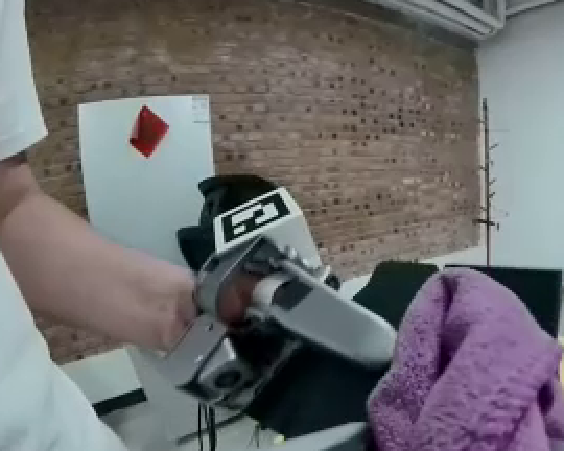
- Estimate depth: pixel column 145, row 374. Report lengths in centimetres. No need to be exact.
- 132 cm
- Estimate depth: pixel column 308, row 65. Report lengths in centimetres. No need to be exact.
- 207 cm
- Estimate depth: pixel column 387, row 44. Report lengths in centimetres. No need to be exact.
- 222 cm
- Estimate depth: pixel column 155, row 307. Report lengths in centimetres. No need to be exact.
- 25 cm
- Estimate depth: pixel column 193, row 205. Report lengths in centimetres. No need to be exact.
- 137 cm
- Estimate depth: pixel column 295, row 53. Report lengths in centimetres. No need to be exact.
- 203 cm
